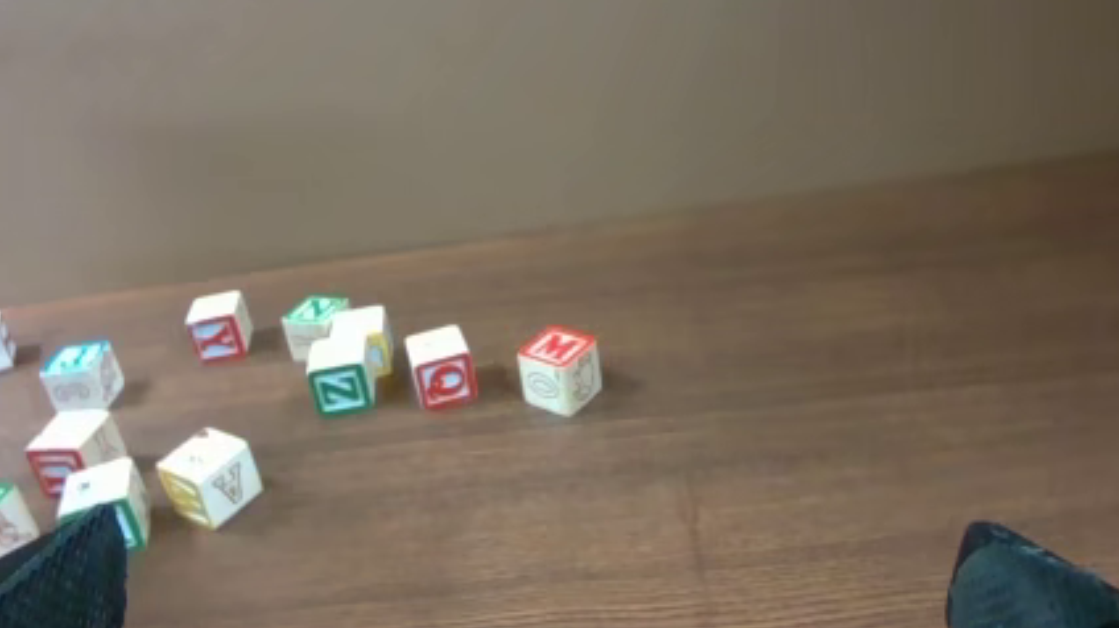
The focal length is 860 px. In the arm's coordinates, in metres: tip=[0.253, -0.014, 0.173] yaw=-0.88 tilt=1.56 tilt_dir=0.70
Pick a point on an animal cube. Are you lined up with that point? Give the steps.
Animal cube: at (209, 473)
Spot straight below the gripper: below the image
Offset right in the image ~ -0.170 m
Offset up in the image ~ 0.229 m
Image right, in the arm's axes = (cos(yaw), sin(yaw)) = (cos(-0.88), sin(-0.88)) = (0.637, -0.771)
Image up, in the arm's axes = (-sin(yaw), cos(yaw)) = (0.771, 0.637)
Move = offset right * image right + offset up * image up = -0.170 * (0.637, -0.771) + 0.229 * (0.771, 0.637) = (0.068, 0.277) m
New position = tip + move = (0.253, -0.014) + (0.068, 0.277) = (0.321, 0.263) m
Length of the move = sqrt(0.068**2 + 0.277**2) = 0.285 m
Lined up (within 0.02 m)? 0.285 >= 0.02, so no
